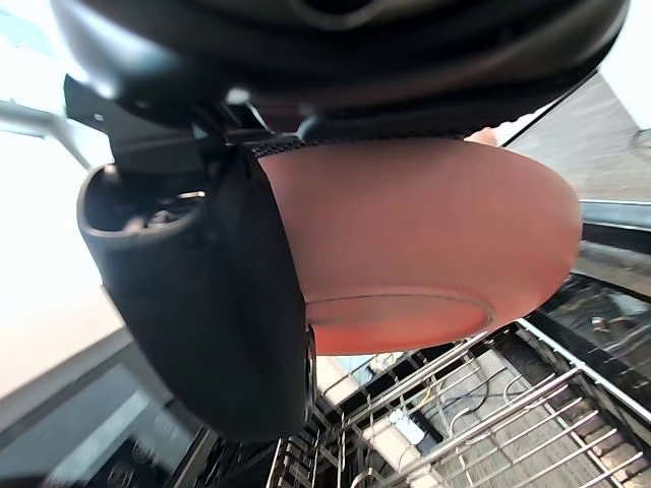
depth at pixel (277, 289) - 6 cm
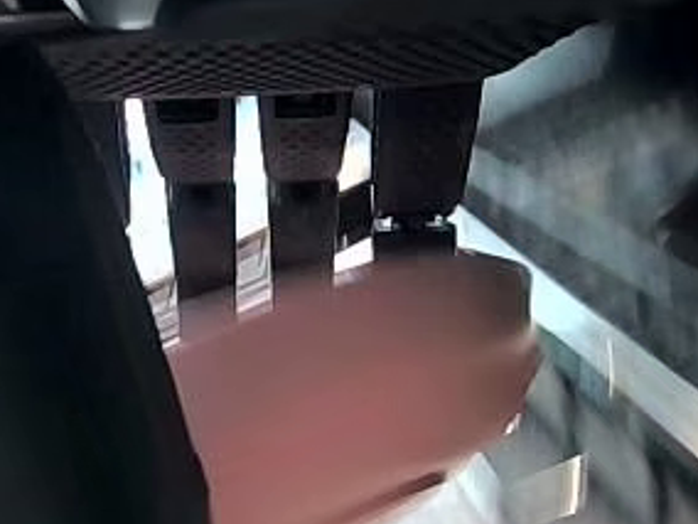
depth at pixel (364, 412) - 10 cm
